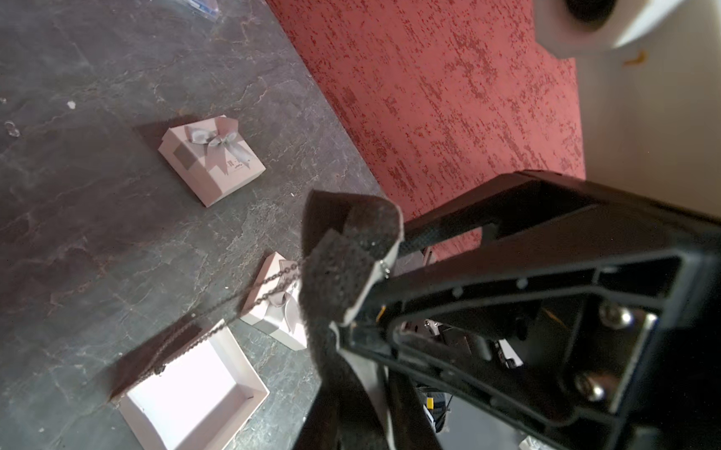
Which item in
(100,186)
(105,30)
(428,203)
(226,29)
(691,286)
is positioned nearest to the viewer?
(691,286)

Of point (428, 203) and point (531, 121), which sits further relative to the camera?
point (428, 203)

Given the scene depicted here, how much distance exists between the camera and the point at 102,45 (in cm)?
28.8

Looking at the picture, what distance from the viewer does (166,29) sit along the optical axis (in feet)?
1.177

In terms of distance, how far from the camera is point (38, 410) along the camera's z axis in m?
0.174

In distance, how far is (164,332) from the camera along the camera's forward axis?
23.6 centimetres

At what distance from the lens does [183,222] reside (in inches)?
11.08

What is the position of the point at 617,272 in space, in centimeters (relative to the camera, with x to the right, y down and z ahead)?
(5.9, 1.0, 6.4)

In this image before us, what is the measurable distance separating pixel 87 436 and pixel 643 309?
0.284 m

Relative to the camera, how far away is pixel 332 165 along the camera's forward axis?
0.534m

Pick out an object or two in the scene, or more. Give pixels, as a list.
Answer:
- necklace (219, 327)

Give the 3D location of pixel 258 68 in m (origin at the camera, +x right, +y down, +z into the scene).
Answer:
(-0.174, -0.251, 0.478)

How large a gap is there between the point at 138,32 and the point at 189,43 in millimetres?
64

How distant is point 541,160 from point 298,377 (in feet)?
1.857

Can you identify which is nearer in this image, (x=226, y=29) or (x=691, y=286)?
(x=691, y=286)

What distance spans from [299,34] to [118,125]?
0.497 meters

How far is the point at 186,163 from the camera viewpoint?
0.284 metres

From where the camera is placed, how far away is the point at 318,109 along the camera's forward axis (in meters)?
0.580
